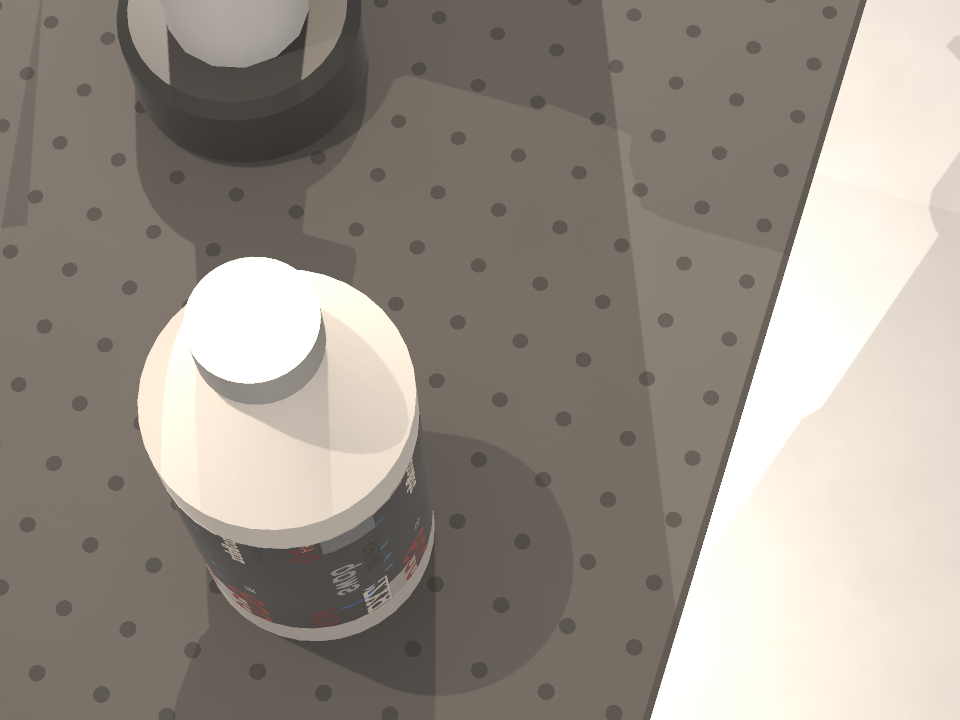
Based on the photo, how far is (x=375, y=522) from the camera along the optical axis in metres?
0.492

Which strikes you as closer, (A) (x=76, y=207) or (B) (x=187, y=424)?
(B) (x=187, y=424)

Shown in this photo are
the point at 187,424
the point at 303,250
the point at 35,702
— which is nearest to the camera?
the point at 187,424

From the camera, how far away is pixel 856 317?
139.4 cm

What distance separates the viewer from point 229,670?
565 mm

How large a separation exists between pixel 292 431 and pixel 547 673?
145mm

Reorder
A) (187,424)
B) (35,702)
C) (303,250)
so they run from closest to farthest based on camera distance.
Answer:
(187,424)
(35,702)
(303,250)

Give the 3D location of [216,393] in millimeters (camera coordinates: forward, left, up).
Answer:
(450, 59, -8)

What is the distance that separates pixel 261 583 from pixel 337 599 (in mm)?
25

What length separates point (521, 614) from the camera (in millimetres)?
570

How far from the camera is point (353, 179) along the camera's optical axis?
0.622 meters

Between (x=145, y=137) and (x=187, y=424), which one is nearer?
(x=187, y=424)

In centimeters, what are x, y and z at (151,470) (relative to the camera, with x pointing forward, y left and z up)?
(58.8, 9.6, -3.2)

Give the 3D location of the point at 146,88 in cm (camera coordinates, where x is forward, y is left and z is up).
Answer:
(60.0, 10.0, 8.1)

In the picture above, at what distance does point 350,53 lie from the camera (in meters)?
0.604

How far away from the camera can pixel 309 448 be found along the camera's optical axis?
1.499ft

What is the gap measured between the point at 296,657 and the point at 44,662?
7.1cm

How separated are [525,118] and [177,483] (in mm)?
208

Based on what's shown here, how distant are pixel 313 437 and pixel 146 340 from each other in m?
0.162

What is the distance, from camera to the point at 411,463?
19.37 inches

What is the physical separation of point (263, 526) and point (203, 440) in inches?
1.01

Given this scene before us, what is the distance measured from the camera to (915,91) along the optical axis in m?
1.460

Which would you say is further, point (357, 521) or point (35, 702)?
point (35, 702)
